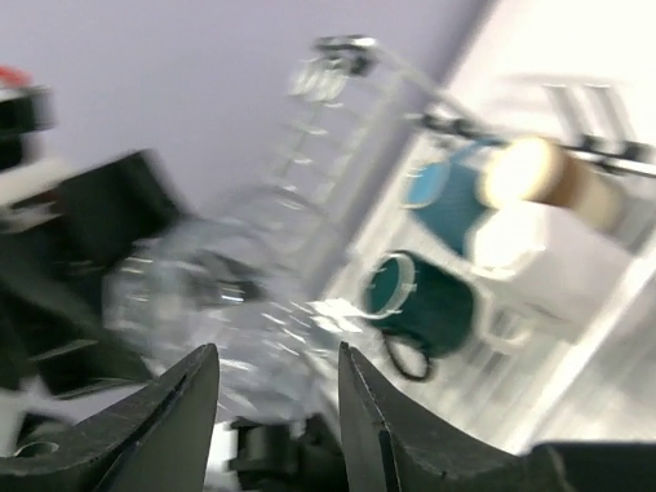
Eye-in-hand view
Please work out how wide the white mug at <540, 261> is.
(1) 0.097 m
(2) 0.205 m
1

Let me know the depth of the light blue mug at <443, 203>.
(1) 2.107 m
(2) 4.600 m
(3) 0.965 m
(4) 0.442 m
4

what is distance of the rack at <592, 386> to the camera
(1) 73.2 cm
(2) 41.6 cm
2

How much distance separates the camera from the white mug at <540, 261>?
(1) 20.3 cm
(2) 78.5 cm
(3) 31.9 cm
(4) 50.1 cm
3

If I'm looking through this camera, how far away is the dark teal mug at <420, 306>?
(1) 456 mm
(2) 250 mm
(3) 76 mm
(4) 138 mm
1

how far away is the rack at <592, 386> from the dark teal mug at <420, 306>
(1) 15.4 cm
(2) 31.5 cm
1

